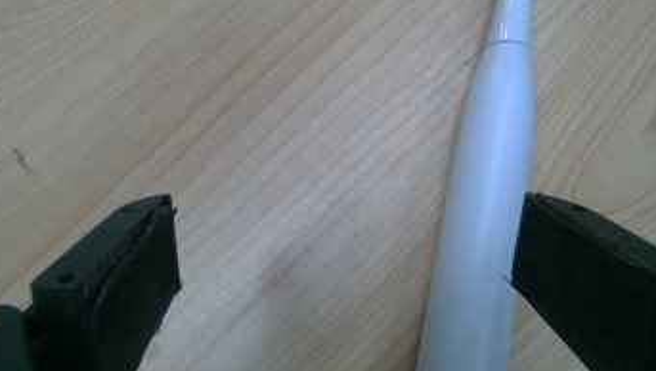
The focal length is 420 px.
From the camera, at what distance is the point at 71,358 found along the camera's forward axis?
0.061 meters

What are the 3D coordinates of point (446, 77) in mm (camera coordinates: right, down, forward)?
(46, -42, 165)

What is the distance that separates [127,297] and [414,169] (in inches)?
4.41

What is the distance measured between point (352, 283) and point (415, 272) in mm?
22

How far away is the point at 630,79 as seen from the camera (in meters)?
0.159

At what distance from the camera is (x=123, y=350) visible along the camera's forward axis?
0.070 m

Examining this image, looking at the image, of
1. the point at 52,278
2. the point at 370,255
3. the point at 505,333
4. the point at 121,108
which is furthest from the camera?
the point at 121,108

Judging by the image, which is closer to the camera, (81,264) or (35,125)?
(81,264)

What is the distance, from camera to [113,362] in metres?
0.066

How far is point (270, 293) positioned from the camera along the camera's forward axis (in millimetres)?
149

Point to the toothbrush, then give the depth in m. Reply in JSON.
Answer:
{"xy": [481, 249], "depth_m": 0.128}

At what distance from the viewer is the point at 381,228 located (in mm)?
152

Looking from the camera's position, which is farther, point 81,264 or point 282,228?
point 282,228

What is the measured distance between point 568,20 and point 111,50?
0.190 meters

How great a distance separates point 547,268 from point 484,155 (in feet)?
0.184

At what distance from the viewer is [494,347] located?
0.123 m

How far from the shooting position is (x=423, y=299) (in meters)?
0.145

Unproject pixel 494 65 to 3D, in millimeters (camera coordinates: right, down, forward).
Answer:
(56, -41, 146)
